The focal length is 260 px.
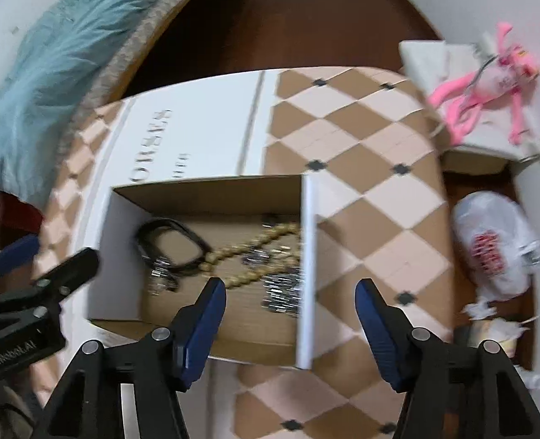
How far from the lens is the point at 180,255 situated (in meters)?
0.239

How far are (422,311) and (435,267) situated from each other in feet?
0.132

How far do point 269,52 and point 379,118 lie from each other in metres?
0.996

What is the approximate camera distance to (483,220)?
1.512ft

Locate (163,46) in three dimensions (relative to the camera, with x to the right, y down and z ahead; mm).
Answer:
(-680, -1056, 1230)

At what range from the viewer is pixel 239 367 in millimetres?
195

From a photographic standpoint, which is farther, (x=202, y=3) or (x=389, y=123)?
(x=202, y=3)

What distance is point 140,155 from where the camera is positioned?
0.302 m

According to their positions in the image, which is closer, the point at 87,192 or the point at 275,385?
the point at 275,385

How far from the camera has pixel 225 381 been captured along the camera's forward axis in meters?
0.193

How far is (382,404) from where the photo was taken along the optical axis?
0.158 meters

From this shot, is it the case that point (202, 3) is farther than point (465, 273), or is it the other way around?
point (202, 3)

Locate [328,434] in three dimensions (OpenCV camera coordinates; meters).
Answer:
(0.045, 0.184, 0.159)

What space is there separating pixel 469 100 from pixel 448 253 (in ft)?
1.919

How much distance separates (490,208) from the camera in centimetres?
47.1

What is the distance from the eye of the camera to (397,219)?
0.681 feet

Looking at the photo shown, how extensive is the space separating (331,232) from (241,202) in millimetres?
80
